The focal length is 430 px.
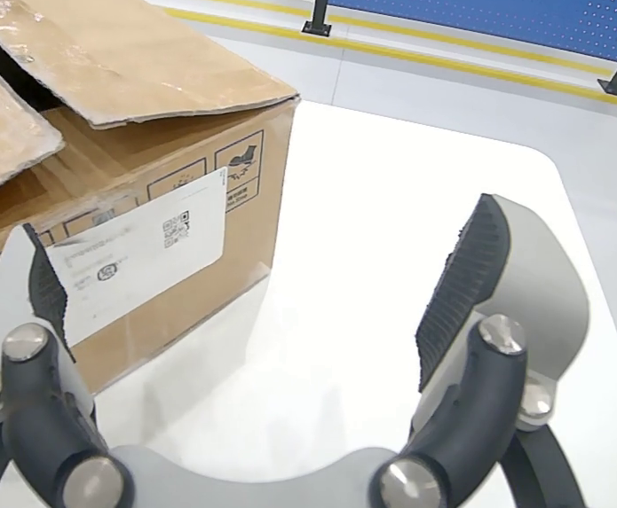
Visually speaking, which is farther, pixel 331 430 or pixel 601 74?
pixel 601 74

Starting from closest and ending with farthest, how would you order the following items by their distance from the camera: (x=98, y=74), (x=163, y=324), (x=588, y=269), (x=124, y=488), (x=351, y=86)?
1. (x=124, y=488)
2. (x=98, y=74)
3. (x=163, y=324)
4. (x=588, y=269)
5. (x=351, y=86)

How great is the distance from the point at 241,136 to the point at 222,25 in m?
2.044

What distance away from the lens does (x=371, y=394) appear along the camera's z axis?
0.318m

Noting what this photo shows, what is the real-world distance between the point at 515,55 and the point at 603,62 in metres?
0.395

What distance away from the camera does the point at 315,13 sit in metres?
1.978

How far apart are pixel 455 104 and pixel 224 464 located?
1.778 meters

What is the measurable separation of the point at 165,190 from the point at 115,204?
0.027 meters

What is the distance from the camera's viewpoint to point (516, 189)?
1.553 ft

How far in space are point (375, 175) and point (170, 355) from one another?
0.876ft

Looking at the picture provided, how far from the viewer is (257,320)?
33.9cm

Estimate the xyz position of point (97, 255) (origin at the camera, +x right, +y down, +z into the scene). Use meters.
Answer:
(-0.105, 0.005, 0.209)

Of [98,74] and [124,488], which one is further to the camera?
[98,74]

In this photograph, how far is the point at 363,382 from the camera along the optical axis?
1.059 feet

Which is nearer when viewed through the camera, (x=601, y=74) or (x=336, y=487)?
(x=336, y=487)

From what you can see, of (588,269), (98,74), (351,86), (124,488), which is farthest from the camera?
(351,86)

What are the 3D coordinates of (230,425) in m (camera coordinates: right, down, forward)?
(-0.051, 0.113, 0.293)

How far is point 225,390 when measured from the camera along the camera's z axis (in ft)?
1.002

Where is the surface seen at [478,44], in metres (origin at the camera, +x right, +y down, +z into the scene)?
(0.845, -0.990, 2.029)

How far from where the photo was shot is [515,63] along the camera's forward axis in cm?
202.4

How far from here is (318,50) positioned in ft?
6.239

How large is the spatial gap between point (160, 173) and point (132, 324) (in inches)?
4.34

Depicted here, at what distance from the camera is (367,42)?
6.439 ft
